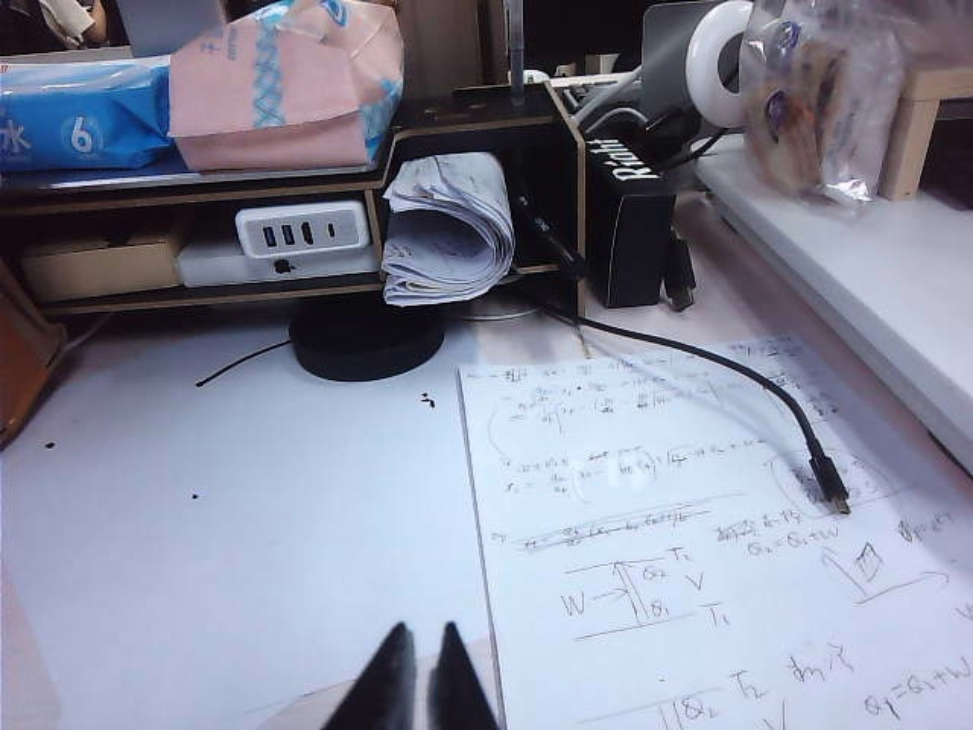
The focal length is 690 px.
Question: distance left right from fingers to the written sheet near (684, 533) (meters)? No need to be exact. Reply in plain English.
Answer: From here, 0.09 m to the right.

Question: How much approach distance remains between the fingertips and the written sheet near (684, 533) (meters)? No need to be exact. Reply in plain English.
Answer: 0.16 m or so.

